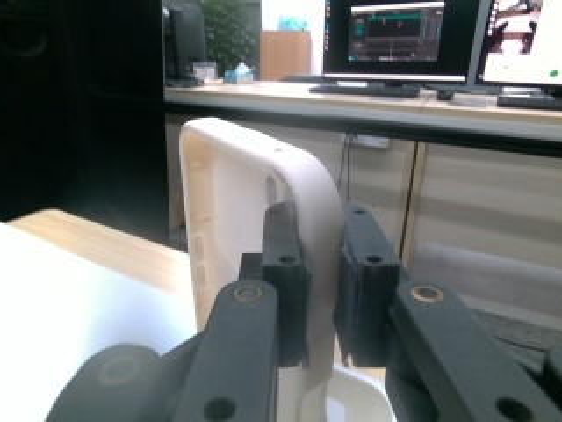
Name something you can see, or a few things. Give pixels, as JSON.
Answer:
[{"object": "lid", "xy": [252, 203]}]

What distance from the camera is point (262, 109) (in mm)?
1135

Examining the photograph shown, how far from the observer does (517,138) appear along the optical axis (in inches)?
32.76

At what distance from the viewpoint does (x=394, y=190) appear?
1.397 meters

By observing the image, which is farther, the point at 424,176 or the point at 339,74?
the point at 339,74

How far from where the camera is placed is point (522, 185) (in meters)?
1.198

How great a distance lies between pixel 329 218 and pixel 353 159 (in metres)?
1.358

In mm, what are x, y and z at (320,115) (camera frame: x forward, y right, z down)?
(1040, 108, -261)

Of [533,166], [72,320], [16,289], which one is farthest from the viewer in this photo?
[533,166]

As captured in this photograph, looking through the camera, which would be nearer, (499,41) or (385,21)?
(499,41)

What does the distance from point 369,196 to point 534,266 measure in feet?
2.028

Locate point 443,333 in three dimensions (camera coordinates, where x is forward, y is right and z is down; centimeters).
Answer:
(6.0, 2.6, 1.9)

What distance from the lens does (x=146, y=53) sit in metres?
1.256

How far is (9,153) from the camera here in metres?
1.383

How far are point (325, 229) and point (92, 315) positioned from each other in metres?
0.359

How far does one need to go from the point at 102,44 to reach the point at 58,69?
0.224m

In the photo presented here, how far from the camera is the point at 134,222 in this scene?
1597 mm

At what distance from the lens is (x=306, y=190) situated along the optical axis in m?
0.093
